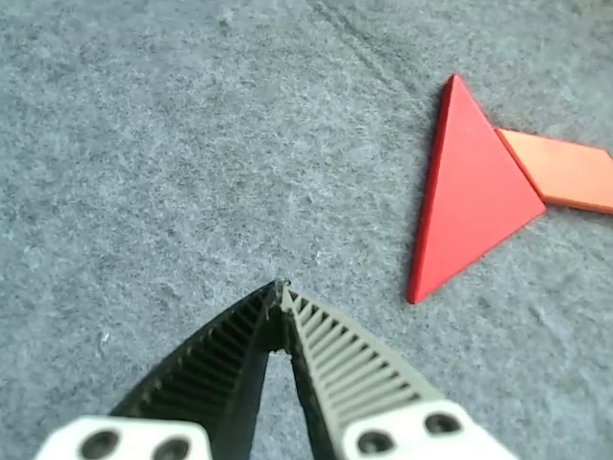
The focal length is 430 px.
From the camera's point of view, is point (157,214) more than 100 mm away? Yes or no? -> Yes.
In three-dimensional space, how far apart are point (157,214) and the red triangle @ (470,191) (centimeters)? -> 12.2
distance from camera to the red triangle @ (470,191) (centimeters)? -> 17.1
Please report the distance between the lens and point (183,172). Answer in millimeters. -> 170
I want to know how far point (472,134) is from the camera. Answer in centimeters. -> 17.4
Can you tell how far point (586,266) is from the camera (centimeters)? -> 18.2
